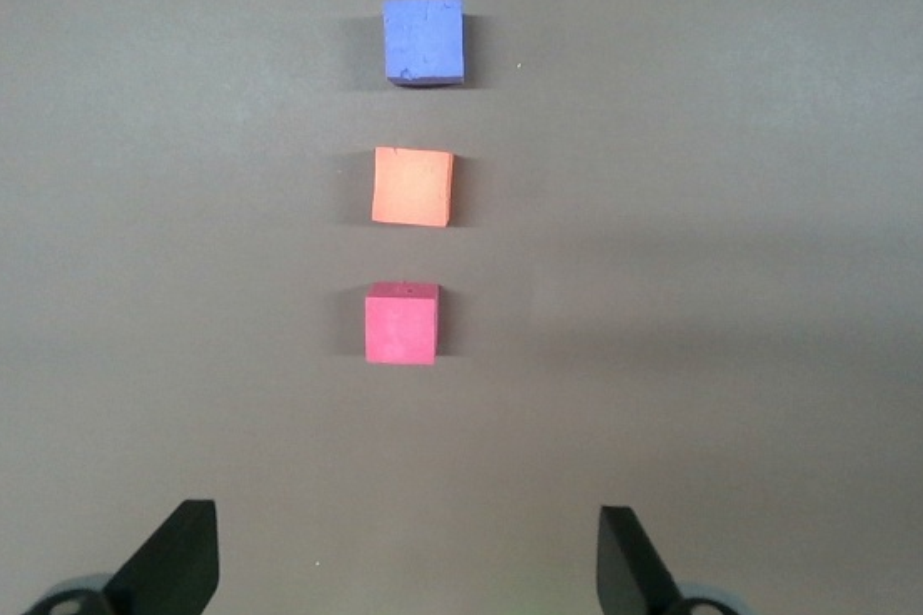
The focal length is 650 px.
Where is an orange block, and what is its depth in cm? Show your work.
Location: (413, 177)
Edges: (375, 184), (450, 189)
Span in pixels = sqrt((450 - 375)**2 + (189 - 184)**2) = 75 px
Physical span ~ 6.1 cm
Distance from the camera = focal length * physical span / span in pixels = 650 * 6.1 / 75 = 52.9 cm
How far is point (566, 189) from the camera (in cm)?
58.6
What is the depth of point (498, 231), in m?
0.596
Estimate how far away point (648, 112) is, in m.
0.568
